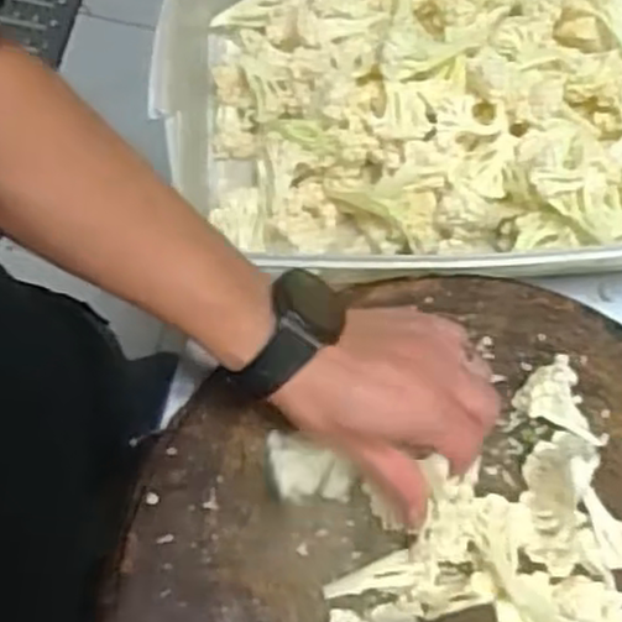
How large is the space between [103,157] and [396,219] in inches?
10.78

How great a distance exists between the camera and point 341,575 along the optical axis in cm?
56.4

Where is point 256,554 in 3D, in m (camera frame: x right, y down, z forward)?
(-0.033, 0.148, 0.571)

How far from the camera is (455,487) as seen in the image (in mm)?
550

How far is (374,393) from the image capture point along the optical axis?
19.11 inches

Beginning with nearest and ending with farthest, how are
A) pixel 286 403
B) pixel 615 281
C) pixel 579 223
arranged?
pixel 286 403 < pixel 579 223 < pixel 615 281

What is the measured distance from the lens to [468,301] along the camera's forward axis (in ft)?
2.000

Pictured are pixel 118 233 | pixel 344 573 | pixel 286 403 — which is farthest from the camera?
pixel 344 573

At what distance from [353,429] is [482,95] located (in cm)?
28.6

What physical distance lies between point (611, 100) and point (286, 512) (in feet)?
1.258

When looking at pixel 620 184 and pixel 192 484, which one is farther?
pixel 620 184

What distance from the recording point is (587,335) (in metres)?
0.605

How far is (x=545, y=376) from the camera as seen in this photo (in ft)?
1.889

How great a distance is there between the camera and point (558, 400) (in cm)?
57.7

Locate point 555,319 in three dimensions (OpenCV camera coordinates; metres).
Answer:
(0.164, 0.006, 0.607)

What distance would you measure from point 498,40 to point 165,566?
431 mm

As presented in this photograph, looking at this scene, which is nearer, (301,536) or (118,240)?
(118,240)

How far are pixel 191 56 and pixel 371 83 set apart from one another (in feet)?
0.568

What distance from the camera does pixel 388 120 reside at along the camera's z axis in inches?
25.56

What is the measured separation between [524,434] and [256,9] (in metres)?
0.392

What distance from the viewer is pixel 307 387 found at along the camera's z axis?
49.2 centimetres

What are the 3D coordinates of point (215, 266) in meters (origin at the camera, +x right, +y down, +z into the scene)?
(-0.049, -0.023, 0.469)

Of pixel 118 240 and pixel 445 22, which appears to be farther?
pixel 445 22
